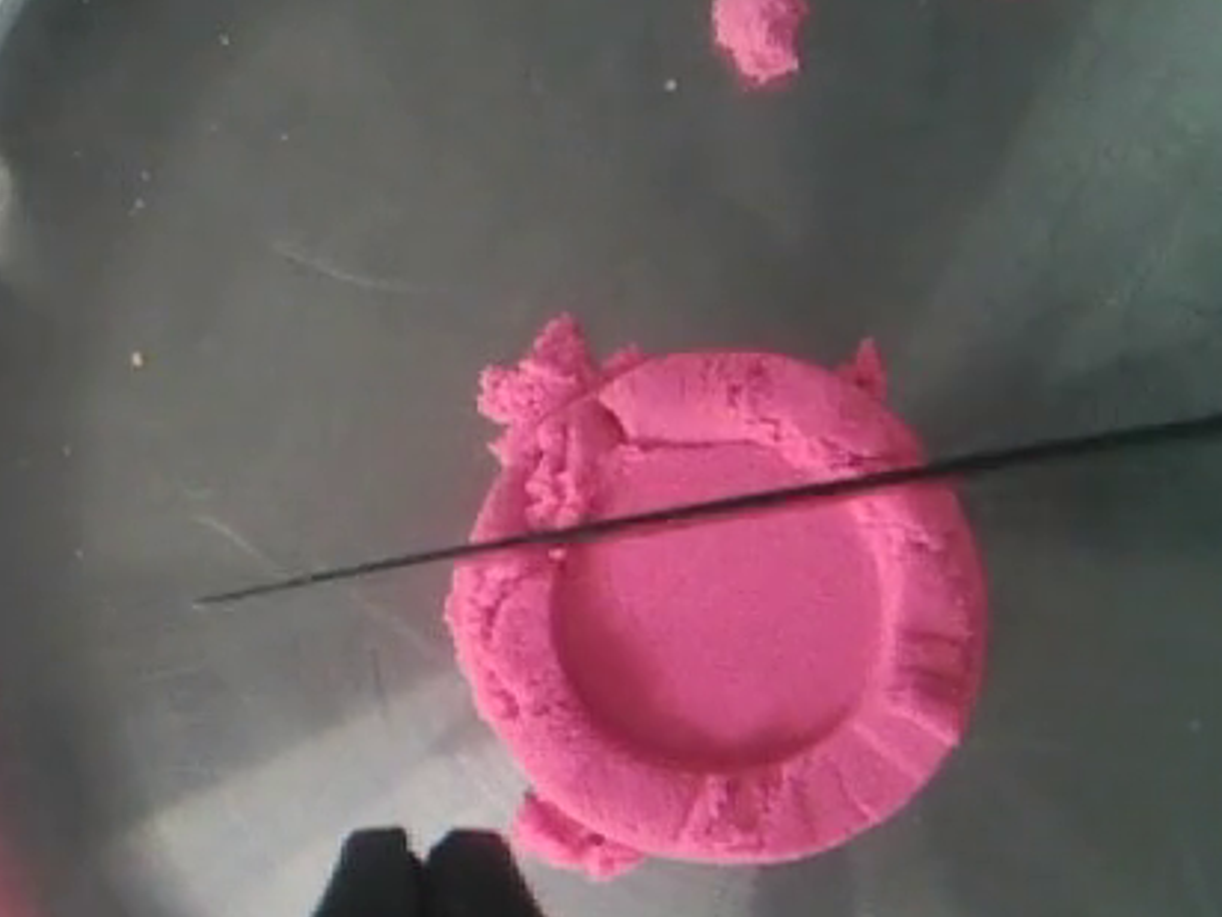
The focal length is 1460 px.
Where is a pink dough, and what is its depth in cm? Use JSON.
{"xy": [725, 609], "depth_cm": 17.6}
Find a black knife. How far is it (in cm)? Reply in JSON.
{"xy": [760, 497], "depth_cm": 17.6}
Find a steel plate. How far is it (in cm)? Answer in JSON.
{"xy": [51, 497], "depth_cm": 21.1}
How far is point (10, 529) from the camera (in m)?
0.210
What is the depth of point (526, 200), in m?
0.205
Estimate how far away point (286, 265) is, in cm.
21.0
